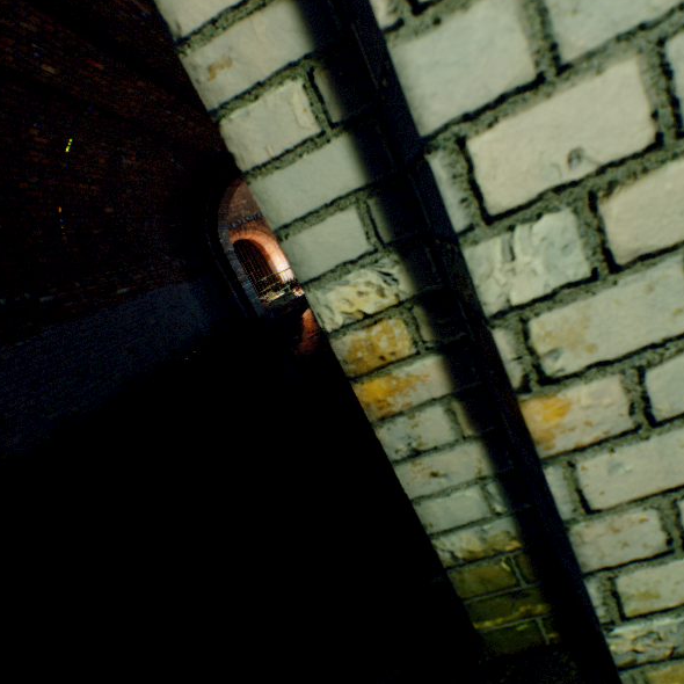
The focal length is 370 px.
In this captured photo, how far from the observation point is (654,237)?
1.15 ft

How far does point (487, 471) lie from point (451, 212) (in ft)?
1.72

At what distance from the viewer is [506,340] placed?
1.28ft

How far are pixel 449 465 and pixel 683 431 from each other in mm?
360

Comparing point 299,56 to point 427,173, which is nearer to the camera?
point 427,173

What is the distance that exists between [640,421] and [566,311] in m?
0.16

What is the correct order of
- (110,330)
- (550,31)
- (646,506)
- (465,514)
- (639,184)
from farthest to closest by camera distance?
(110,330) → (465,514) → (646,506) → (639,184) → (550,31)

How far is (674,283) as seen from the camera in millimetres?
361

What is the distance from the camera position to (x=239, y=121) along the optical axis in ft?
1.74

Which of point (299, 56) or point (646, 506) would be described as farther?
point (299, 56)

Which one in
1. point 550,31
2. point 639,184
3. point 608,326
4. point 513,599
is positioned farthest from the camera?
point 513,599

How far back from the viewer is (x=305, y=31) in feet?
1.61

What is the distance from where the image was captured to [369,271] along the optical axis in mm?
592

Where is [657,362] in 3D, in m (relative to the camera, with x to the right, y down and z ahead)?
(0.33, 0.02, 0.39)

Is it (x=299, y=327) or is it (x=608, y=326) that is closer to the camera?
(x=608, y=326)

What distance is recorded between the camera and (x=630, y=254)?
356 millimetres

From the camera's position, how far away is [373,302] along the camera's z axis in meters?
0.61

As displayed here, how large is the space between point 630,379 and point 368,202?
0.40 meters

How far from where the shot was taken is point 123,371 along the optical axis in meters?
6.26

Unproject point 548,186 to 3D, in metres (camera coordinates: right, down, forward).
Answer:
(0.19, -0.14, 0.34)

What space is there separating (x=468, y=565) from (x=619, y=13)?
2.83ft

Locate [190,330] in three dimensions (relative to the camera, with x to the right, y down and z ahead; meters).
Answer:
(-3.52, -0.27, 8.62)

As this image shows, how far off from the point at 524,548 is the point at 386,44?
86 cm
